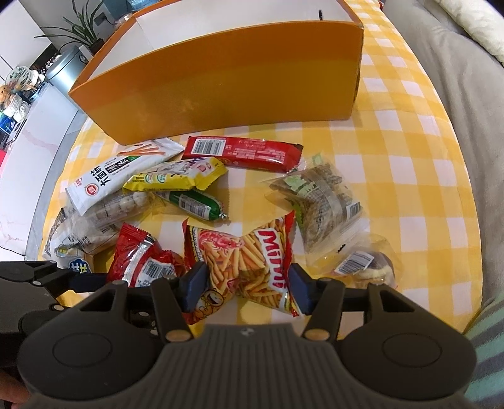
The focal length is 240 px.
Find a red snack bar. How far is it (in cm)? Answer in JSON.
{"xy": [277, 156], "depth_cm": 20.4}
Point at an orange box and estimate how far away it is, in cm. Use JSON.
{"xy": [188, 65], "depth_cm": 16.4}
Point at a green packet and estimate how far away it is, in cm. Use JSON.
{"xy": [203, 206], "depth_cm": 19.3}
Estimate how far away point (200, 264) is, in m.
0.127
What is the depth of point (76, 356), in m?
0.038
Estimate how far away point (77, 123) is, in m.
1.069
